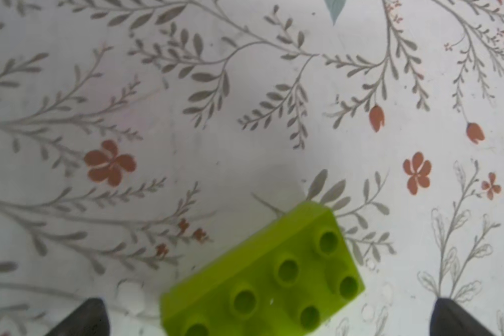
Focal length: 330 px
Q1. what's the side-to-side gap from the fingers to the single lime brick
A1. Left by 0.1 in

